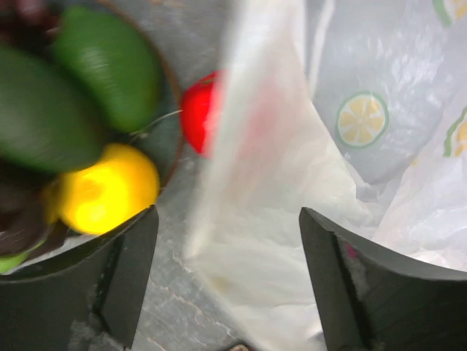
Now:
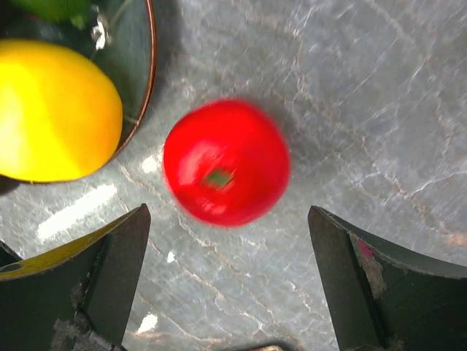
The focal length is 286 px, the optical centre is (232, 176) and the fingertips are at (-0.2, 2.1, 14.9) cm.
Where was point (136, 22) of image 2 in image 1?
[168, 128]
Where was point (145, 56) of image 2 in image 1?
[174, 148]
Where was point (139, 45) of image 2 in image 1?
[169, 142]
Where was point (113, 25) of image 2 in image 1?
[149, 129]
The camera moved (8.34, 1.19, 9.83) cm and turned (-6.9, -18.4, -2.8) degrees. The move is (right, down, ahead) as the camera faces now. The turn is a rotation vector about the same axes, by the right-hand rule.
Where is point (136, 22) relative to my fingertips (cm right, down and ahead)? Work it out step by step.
In image 1: (168, 128)
Lens distortion: small
Corrected for the turn = (168, 128) rotated by (6.9, 18.4, 2.8) degrees = (264, 92)
Shift in x = 264 - 136 = 128 px
Pixels from centre = 264 - 232 = 32 px
Depth = (focal length × move right - pixels from centre × move ahead) / shift = (286 × 8.34 - 32 × 9.83) / 128 = (2385.24 - 314.56) / 128 = 2070.68 / 128 = 16.2 cm
Right of the camera = (x - centre x) × depth / focal length = (136 - 232) × 16.2 / 286 = -5.4 cm
Down from the camera = (y - centre y) × depth / focal length = (22 - 176) × 16.2 / 286 = -8.7 cm
From the fingertips = (right, down, depth) - fingertips = (-5.4, -8.7, 16.2) - (-0.2, 2.1, 14.9) = (-5.2, -10.8, 1.3) cm
If I closed now, would that point be between the fingertips? no
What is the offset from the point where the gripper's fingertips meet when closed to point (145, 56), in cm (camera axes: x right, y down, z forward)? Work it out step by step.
In image 1: (174, 148)
Lens distortion: small
Corrected for the turn = (174, 148) rotated by (6.9, 18.4, 2.8) degrees = (269, 112)
Shift in x = 269 - 145 = 124 px
Pixels from centre = 269 - 232 = 37 px
Depth = (focal length × move right - pixels from centre × move ahead) / shift = (286 × 8.34 - 37 × 9.83) / 124 = (2385.24 - 363.71) / 124 = 2021.53 / 124 = 16.3 cm
Right of the camera = (x - centre x) × depth / focal length = (145 - 232) × 16.3 / 286 = -5.0 cm
Down from the camera = (y - centre y) × depth / focal length = (56 - 176) × 16.3 / 286 = -6.8 cm
From the fingertips = (right, down, depth) - fingertips = (-5.0, -6.8, 16.3) - (-0.2, 2.1, 14.9) = (-4.8, -8.9, 1.4) cm
If I closed now, would that point be between the fingertips? no
